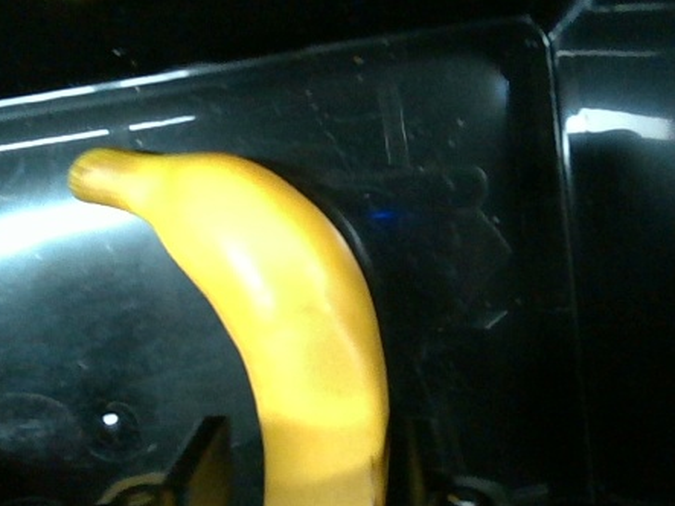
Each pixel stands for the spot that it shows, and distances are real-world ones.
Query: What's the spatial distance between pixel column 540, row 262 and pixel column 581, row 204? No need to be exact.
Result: Best guess: 2 cm.
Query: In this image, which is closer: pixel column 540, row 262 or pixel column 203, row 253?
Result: That's pixel column 203, row 253.
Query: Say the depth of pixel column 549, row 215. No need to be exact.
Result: 17 cm or so.
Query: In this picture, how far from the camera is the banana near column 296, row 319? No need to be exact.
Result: Looks like 14 cm.
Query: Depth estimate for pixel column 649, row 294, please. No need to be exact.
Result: Looks like 13 cm.
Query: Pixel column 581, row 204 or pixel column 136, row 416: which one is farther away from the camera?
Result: I'd go with pixel column 136, row 416.
